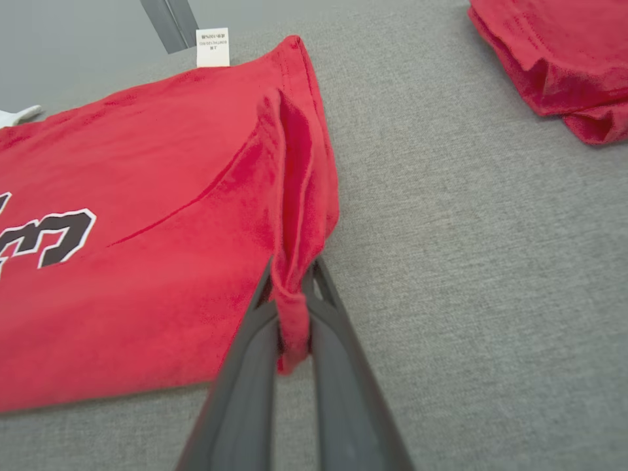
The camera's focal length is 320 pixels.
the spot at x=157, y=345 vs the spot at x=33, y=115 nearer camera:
the spot at x=157, y=345
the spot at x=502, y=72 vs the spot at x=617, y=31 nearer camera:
the spot at x=617, y=31
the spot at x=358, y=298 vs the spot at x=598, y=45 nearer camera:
the spot at x=358, y=298
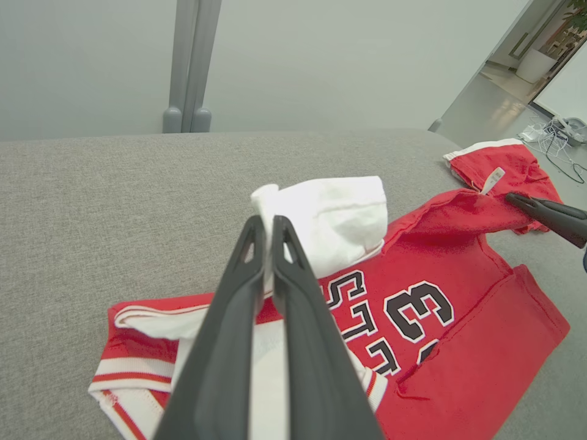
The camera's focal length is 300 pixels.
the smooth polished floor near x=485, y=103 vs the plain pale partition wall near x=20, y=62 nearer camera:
the plain pale partition wall
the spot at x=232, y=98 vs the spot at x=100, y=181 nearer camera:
the spot at x=100, y=181
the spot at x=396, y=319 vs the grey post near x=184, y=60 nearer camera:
the spot at x=396, y=319
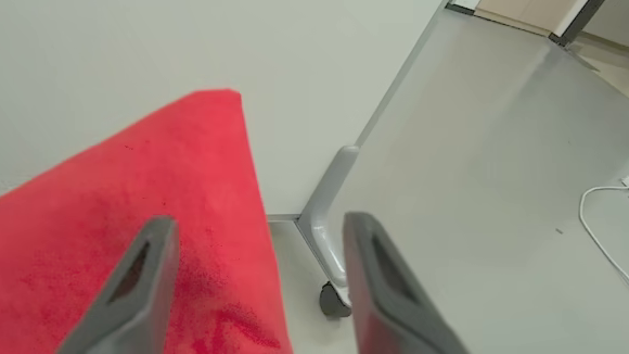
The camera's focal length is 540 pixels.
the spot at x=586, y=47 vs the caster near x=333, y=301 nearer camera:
the caster near x=333, y=301
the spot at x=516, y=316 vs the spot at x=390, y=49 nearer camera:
the spot at x=390, y=49
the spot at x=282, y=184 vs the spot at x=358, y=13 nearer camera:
the spot at x=358, y=13
